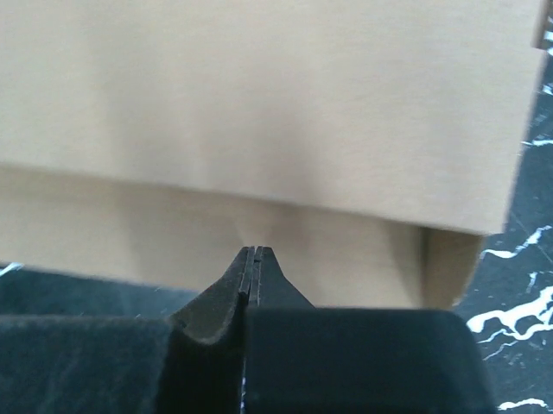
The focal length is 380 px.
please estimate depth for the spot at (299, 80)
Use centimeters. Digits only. 12.1
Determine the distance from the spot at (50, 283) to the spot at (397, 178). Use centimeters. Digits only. 18.7
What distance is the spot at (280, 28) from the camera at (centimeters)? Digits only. 11.8
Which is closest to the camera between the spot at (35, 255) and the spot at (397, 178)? spot at (397, 178)
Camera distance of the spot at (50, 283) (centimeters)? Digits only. 20.1
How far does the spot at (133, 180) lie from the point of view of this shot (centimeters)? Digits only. 12.8
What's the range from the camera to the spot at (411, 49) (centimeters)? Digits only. 11.8
